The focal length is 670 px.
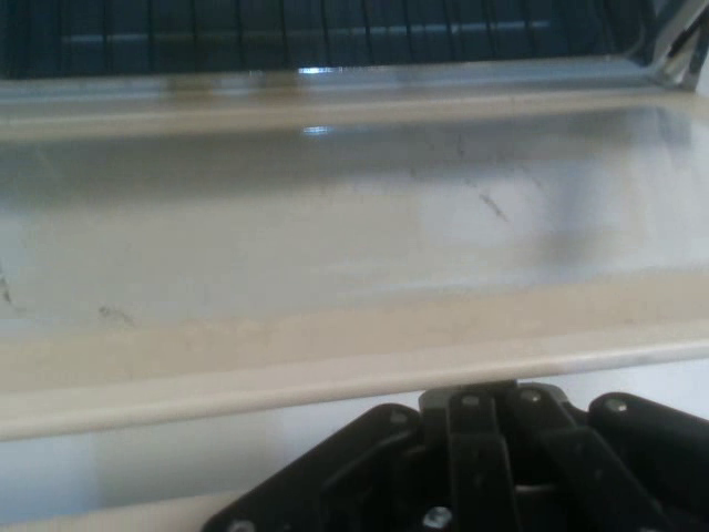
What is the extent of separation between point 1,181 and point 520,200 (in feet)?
0.95

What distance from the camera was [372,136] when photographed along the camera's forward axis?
1.321ft

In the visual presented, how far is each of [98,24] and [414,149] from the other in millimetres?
196

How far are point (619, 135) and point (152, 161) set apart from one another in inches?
11.25

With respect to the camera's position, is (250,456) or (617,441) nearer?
(617,441)

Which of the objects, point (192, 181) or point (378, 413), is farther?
point (192, 181)

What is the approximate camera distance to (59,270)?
35.0 cm

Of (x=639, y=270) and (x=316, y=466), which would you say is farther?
(x=639, y=270)

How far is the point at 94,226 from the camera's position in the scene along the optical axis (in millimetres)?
361

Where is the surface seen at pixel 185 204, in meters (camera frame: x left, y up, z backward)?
(0.094, 0.034, -0.372)

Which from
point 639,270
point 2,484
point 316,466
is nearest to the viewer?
point 316,466

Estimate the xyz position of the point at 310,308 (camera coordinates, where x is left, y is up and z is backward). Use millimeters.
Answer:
(24, -23, -360)

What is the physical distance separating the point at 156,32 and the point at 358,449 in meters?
0.34

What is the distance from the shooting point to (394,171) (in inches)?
15.62

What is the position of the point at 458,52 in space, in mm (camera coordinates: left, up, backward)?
(-63, 129, -410)

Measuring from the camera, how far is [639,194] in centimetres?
41.3

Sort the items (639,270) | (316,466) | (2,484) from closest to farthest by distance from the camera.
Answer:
(316,466) → (2,484) → (639,270)

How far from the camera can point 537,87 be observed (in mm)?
410

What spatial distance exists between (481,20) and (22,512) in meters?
0.37

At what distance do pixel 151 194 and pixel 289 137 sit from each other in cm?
8.5

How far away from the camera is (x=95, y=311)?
345mm

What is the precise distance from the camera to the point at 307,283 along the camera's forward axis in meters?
0.36

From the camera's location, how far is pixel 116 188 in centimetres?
37.0
